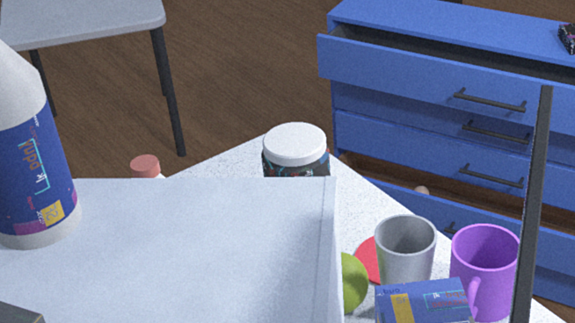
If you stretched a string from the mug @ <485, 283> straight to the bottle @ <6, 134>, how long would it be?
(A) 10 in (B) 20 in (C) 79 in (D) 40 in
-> B
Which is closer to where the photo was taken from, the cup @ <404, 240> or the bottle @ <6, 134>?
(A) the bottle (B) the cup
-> A
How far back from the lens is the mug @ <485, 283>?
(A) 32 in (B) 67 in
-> A
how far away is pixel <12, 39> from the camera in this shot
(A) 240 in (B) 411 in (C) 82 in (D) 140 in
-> C
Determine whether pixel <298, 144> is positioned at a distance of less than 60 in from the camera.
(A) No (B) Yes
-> B
